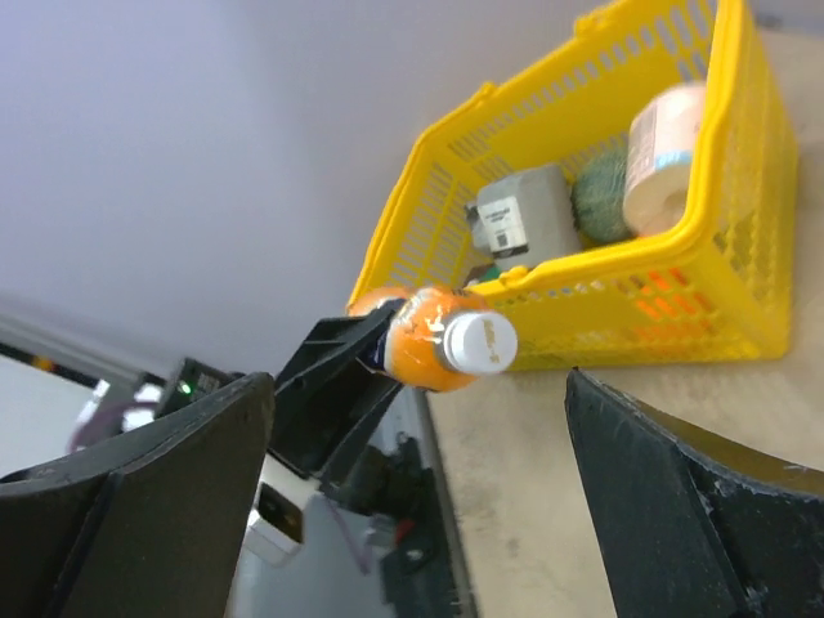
Input: Would the yellow basket near 697,292 be cut away before the middle if you cropped the photo bit by bit from its right side?
Output: yes
Input: If the camera had to face away from the yellow basket near 697,292, which way would it rotate, right or left?
Output: left
